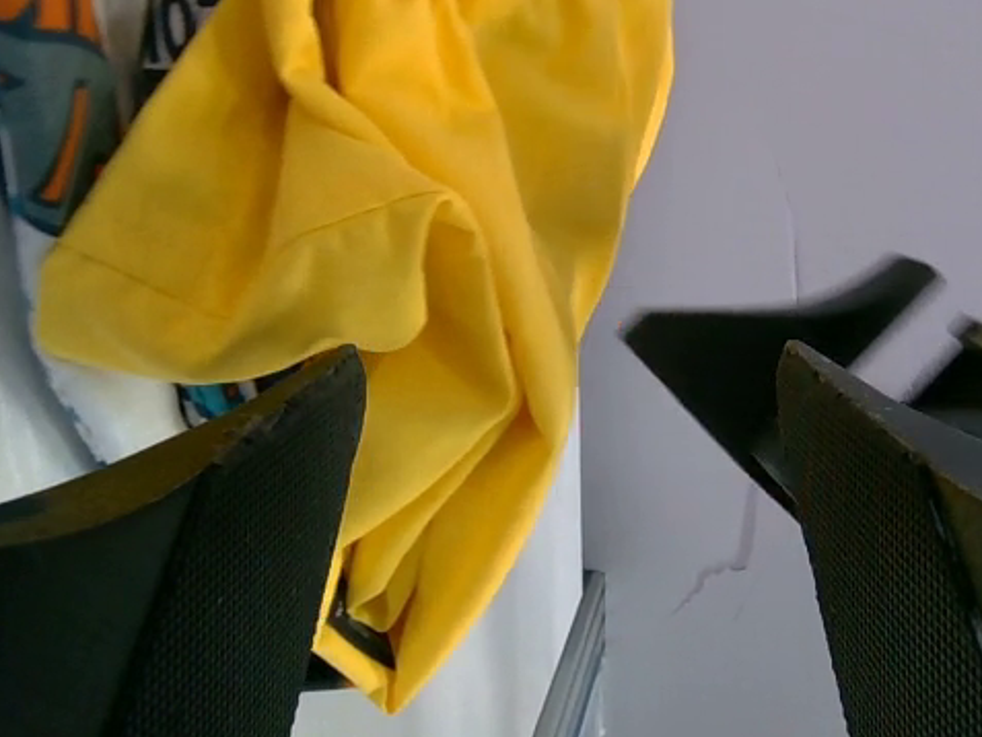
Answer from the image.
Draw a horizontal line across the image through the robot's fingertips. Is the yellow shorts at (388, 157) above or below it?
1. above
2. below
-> 1. above
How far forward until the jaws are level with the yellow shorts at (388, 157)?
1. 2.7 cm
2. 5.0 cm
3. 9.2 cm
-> 1. 2.7 cm
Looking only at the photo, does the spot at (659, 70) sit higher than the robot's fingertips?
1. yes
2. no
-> 1. yes
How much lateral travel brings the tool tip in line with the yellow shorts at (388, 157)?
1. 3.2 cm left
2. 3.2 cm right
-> 1. 3.2 cm left
